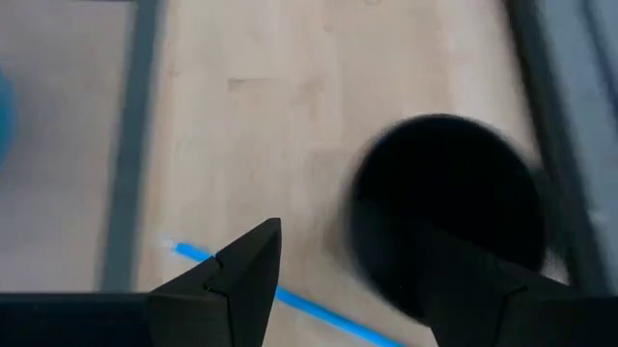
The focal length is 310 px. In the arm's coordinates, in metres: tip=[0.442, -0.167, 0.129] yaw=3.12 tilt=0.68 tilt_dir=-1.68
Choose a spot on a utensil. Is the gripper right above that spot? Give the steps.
Utensil: pixel (289, 299)
Where the gripper would land: (340, 228)
Gap right in the picture ≈ -0.017 m
Gap up in the picture ≈ -0.030 m
Picture right, in the arm's axes = (cos(yaw), sin(yaw)) = (cos(3.12), sin(3.12)) = (-1.000, 0.022)
Picture up, in the arm's axes = (-sin(yaw), cos(yaw)) = (-0.022, -1.000)
Move = gap right · picture right + gap up · picture up = -0.017 · (-1.000, 0.022) + (-0.030) · (-0.022, -1.000) = (0.018, 0.030) m
Goal = tip + move = (0.442, -0.167) + (0.018, 0.030) = (0.460, -0.137) m
Length of the move = √(0.018² + 0.030²) = 0.035 m
Lined up (within 0.02 m)? 0.035 ≥ 0.02, so no
